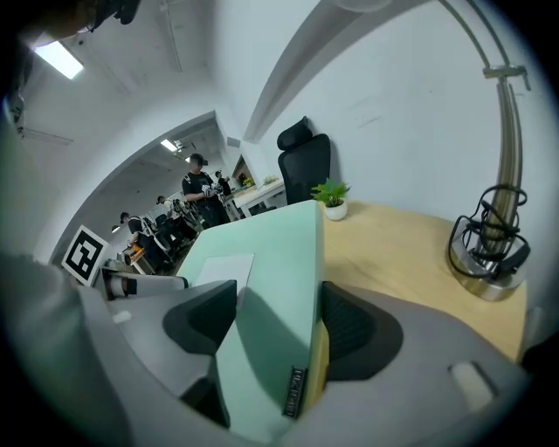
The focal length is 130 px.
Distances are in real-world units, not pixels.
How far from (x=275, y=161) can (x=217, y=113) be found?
119.4cm

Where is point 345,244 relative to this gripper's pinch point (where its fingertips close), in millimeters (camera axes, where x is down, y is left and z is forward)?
(-4, -142, 146)

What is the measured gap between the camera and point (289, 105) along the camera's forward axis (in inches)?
31.86

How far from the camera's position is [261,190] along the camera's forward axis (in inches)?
49.68

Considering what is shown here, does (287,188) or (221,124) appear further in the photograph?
(221,124)

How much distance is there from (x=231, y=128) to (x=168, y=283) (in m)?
2.132

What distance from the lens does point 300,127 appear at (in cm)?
76.4

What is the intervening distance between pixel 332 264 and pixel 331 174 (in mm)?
828

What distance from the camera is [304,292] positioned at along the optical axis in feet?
0.268

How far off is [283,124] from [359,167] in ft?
2.531

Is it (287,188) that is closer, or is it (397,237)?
(397,237)

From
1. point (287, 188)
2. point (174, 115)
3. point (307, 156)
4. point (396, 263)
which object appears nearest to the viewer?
point (396, 263)

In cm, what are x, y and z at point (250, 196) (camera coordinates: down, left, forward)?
(-22.4, 28.6, 125.2)

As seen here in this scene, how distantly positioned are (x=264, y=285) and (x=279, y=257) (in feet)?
0.082

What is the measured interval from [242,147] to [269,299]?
86.02 inches

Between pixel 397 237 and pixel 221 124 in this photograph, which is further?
pixel 221 124

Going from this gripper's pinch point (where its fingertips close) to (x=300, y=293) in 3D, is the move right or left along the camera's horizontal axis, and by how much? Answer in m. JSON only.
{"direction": "right", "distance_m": 0.021}

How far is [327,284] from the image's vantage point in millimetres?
83

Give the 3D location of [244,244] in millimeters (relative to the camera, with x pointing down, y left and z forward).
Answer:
(24, 34, 126)

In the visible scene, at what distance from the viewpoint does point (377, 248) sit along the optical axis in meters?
0.205

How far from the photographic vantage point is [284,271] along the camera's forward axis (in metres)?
0.097

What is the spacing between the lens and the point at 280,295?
0.285 ft

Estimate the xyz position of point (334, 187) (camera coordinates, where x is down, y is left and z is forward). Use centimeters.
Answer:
(-8.5, -14.3, 32.3)

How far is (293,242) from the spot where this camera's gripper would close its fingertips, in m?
0.039

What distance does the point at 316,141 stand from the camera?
0.740 m

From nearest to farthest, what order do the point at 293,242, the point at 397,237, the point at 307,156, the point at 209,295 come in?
the point at 209,295, the point at 293,242, the point at 397,237, the point at 307,156

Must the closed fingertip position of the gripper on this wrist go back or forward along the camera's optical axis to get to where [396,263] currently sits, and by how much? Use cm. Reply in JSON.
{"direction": "forward", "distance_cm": 5.6}
